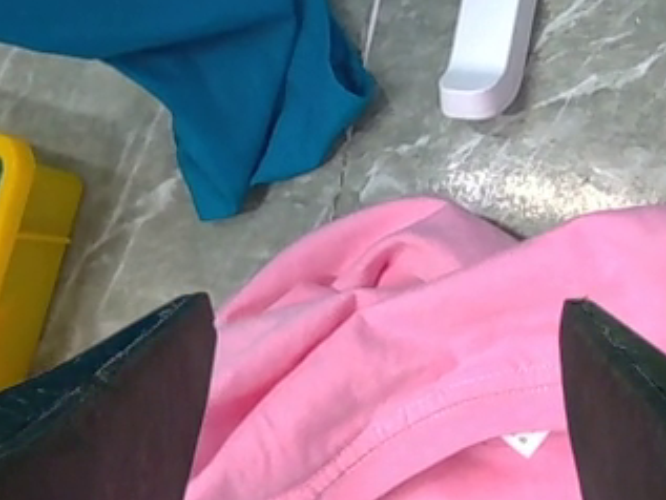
Estimate the distance between the camera and point (480,1). In inches, please. No need to be exact.
14 inches
Point (515,181) vs point (45,112): is the first one nearer the camera?
yep
camera to point (587,179) distance pls
In inches, please. No need to be exact.
14 inches
